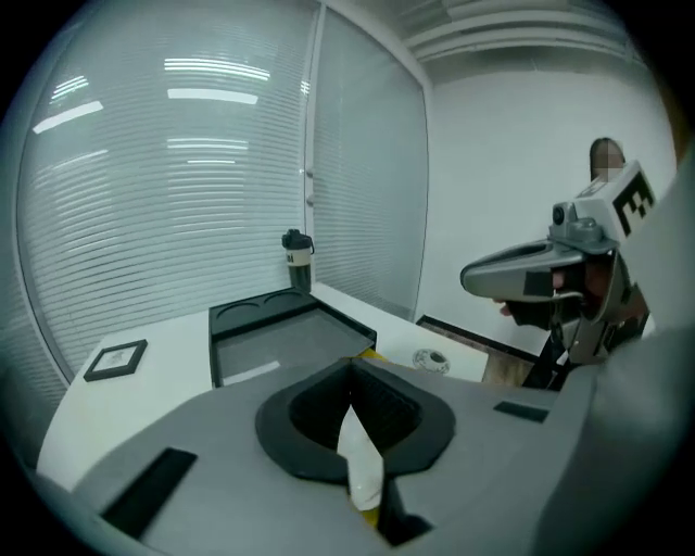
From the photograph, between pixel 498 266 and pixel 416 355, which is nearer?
pixel 498 266

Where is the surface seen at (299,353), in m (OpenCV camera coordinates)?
(-0.064, 0.100, 0.198)

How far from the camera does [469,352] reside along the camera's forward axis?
0.261 metres

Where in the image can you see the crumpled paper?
(358, 463)

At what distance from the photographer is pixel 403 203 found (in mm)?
970

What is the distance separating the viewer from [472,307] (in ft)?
3.762

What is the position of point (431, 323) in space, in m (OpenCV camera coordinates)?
(0.788, 0.437, 1.426)

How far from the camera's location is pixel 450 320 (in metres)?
1.299

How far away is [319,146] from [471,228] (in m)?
1.190

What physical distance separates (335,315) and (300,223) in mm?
419

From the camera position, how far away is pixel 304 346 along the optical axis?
20.9cm

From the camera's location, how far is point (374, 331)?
0.716 ft

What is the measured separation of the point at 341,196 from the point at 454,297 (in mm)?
1205

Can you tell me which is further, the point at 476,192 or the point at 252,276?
the point at 476,192

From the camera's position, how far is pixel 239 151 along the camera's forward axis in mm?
366

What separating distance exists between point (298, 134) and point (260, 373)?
699 mm

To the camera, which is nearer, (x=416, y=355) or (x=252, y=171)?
(x=416, y=355)

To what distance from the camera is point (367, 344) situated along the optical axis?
0.213 metres
